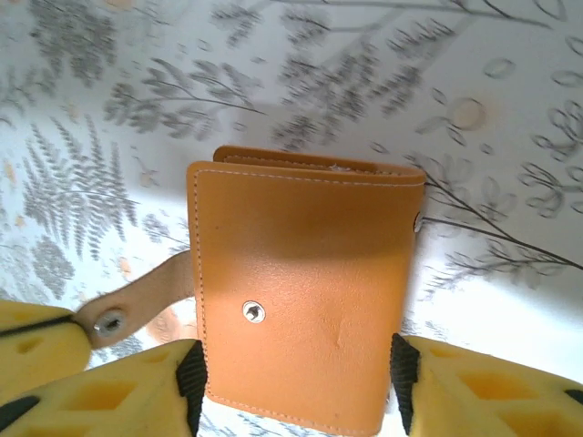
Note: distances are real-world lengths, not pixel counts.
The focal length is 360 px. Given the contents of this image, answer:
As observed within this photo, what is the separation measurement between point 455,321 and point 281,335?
61 millimetres

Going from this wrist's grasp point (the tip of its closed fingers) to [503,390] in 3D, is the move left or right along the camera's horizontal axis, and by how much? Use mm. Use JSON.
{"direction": "right", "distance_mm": 41}

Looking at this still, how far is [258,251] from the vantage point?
121 mm

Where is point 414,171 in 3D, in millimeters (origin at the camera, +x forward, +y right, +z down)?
(114, 39, -15)

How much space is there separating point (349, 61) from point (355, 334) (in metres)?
0.09

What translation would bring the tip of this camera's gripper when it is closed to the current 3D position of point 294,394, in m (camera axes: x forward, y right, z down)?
(0.043, -0.001, 0.033)

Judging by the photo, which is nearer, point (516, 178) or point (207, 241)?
point (516, 178)

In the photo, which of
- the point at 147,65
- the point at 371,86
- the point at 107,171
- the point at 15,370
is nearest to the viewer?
the point at 15,370

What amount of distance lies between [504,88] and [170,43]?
13.5 centimetres

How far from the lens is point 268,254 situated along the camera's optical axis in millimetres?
120

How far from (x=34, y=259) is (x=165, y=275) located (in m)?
0.25

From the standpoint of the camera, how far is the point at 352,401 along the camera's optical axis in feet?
0.43

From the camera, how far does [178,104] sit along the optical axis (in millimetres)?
164

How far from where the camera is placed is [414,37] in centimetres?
10.5

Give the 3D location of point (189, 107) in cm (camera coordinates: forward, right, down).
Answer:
(16.2, -4.8, -5.0)

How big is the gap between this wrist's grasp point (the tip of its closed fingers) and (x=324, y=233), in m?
0.04

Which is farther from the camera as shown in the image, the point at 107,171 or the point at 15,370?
the point at 107,171

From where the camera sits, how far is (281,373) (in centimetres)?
13.5

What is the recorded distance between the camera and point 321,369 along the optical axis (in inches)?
5.09

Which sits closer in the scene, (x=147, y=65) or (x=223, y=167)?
(x=223, y=167)

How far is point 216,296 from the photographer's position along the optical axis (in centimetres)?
13.2

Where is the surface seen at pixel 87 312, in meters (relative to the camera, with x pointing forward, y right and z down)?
(0.111, -0.065, 0.030)

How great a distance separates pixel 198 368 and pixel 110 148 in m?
0.16

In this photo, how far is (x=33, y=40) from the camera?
0.22 metres

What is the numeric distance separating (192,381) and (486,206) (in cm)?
9.6

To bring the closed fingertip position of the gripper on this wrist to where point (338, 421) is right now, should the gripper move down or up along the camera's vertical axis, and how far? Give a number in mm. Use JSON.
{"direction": "down", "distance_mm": 42}

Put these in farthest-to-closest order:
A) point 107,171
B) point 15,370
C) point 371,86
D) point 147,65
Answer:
point 107,171
point 147,65
point 371,86
point 15,370
